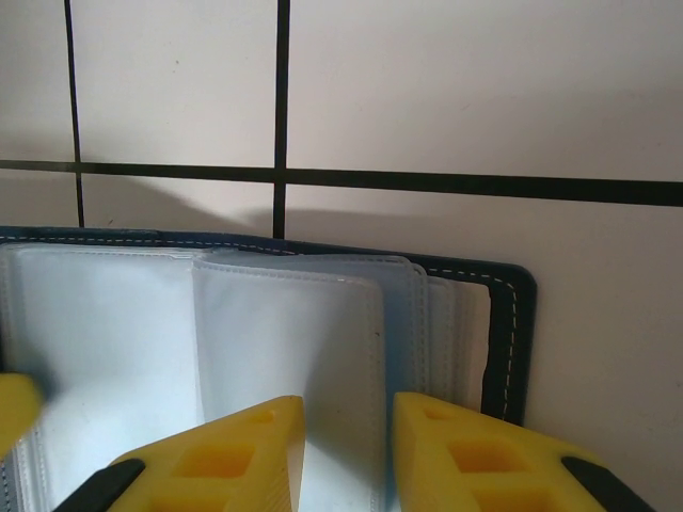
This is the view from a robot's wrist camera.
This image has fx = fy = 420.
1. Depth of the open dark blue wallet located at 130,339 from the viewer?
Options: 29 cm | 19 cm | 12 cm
12 cm
